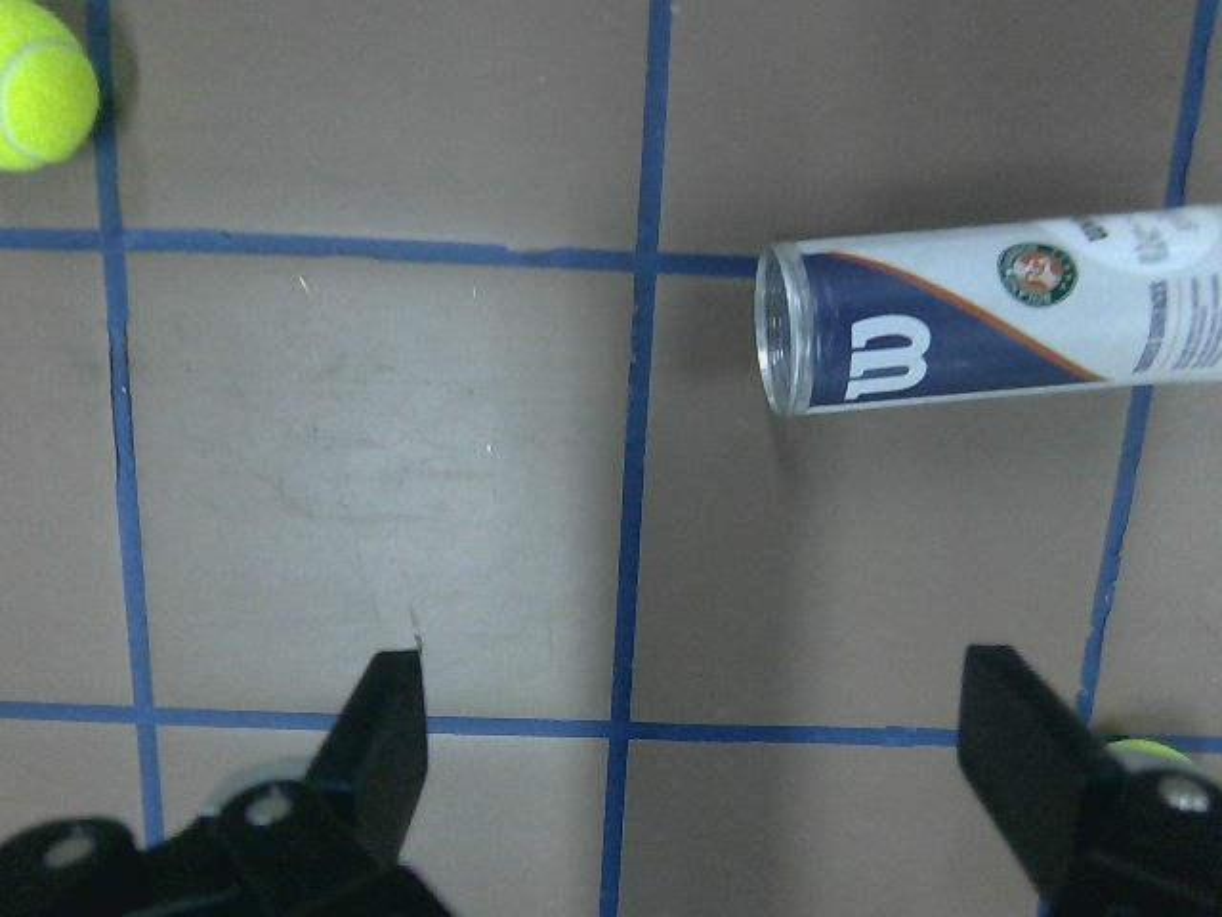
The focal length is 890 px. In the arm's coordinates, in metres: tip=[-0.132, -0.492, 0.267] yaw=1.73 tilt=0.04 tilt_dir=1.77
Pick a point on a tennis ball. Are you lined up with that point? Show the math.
Tennis ball: at (48, 85)
Going straight down, the gripper lands at: (638, 422)
Error right in the picture ≈ -0.228 m
Error up in the picture ≈ 0.146 m
Picture right, in the arm's axes = (cos(yaw), sin(yaw)) = (cos(1.73), sin(1.73)) = (-0.159, 0.987)
Picture up, in the arm's axes = (-sin(yaw), cos(yaw)) = (-0.987, -0.159)
Move = error right * picture right + error up * picture up = -0.228 * (-0.159, 0.987) + 0.146 * (-0.987, -0.159) = (-0.108, -0.248) m
Target = tip + move = (-0.132, -0.492) + (-0.108, -0.248) = (-0.240, -0.740) m
Length of the move = sqrt((-0.108)^2 + (-0.248)^2) = 0.270 m
Lined up (within 0.02 m)? 0.270 >= 0.02, so no
